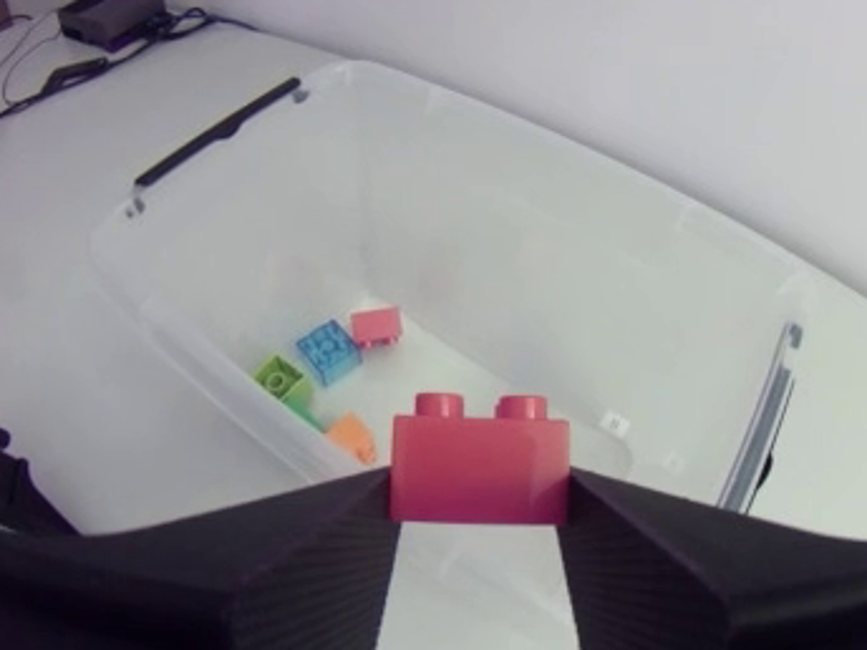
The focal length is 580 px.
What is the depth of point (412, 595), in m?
0.299
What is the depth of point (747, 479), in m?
0.182
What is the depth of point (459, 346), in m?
0.395
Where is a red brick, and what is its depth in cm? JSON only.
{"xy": [482, 454], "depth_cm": 9.5}
